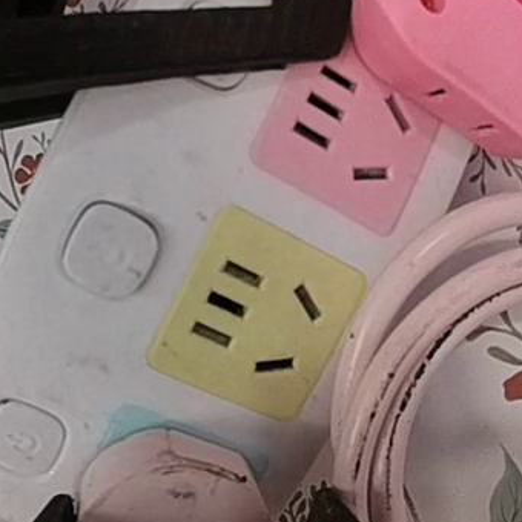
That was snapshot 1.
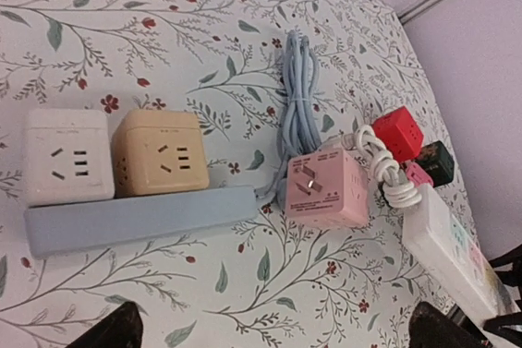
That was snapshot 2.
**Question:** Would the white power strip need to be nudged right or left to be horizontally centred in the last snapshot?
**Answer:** left

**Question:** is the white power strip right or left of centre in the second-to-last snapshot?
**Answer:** left

